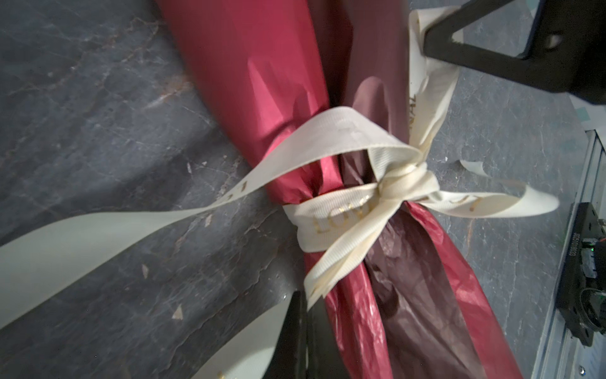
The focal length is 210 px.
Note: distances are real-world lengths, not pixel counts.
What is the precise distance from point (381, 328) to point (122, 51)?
0.582 feet

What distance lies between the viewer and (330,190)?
0.336 feet

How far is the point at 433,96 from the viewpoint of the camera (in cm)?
13.9

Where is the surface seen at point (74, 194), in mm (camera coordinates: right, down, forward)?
(-101, 5, 92)

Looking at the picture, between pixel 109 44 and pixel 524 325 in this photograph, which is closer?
pixel 109 44

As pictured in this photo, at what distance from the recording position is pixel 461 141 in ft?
0.74

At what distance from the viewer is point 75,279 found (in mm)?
88

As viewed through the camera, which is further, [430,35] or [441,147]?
[441,147]

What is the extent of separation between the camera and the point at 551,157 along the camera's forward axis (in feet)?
1.06

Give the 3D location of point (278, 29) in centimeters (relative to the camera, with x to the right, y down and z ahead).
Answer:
(-1.3, -6.4, 9.5)

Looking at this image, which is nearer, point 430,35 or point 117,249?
point 117,249

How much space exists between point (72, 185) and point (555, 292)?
0.46 meters

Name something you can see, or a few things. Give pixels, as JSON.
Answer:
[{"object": "cream ribbon", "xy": [403, 183]}]

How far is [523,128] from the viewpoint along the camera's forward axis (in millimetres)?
297

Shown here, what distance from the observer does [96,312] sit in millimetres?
89

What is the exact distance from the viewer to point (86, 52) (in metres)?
0.10

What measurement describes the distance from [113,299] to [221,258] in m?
0.04

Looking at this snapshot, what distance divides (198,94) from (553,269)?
0.43 meters
